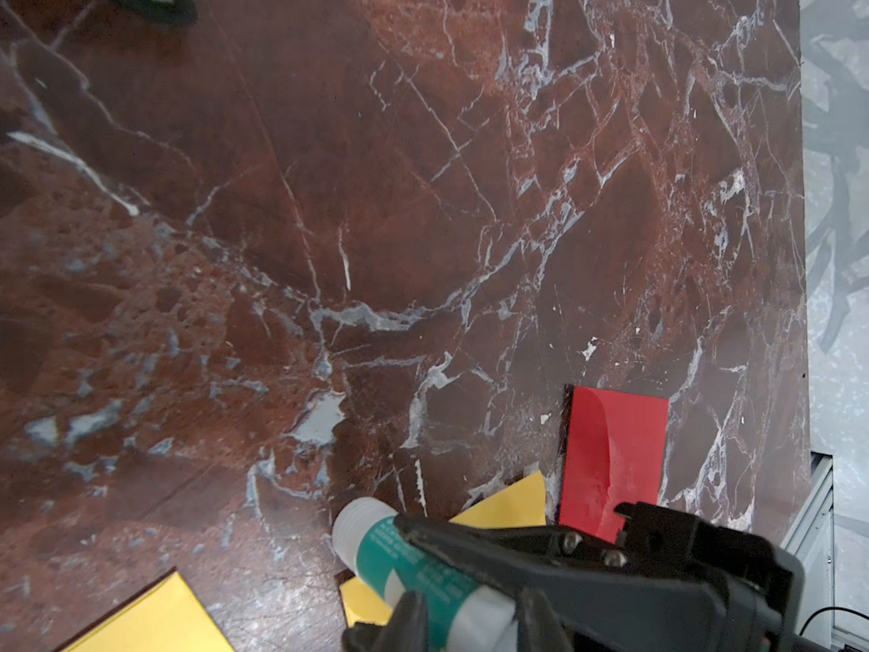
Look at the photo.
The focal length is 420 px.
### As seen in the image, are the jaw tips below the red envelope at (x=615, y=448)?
yes

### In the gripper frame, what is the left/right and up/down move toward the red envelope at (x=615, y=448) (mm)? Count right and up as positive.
[+90, -69]

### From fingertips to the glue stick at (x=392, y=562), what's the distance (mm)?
38

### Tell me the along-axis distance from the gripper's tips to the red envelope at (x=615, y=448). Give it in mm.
153

